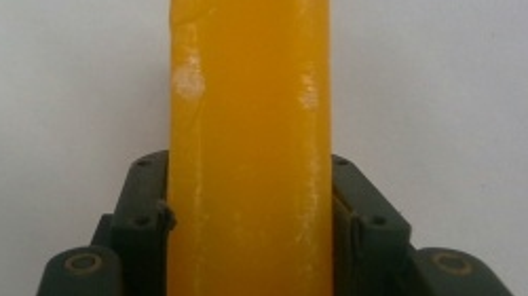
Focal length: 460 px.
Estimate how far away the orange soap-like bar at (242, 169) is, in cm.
8.3
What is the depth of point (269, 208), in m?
0.082
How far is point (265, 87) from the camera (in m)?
0.083
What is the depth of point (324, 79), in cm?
8.4
